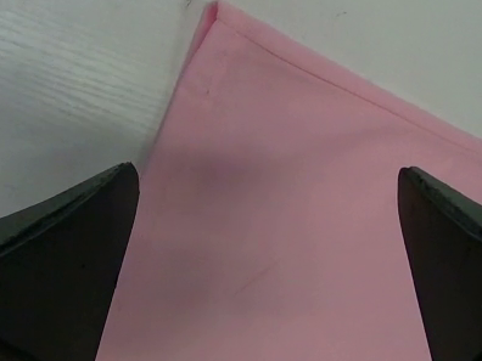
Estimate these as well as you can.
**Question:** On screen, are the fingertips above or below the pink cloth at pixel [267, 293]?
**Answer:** Above

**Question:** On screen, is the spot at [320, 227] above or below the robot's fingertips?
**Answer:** Below

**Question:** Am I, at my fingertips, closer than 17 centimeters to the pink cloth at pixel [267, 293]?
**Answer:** Yes

